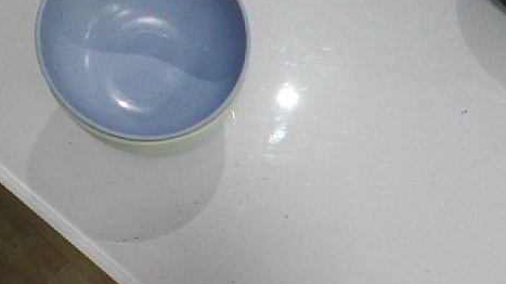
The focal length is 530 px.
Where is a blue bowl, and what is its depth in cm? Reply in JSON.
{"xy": [142, 40], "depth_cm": 39.3}
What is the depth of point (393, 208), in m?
0.387
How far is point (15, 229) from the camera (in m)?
1.148
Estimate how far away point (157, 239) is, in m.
0.369
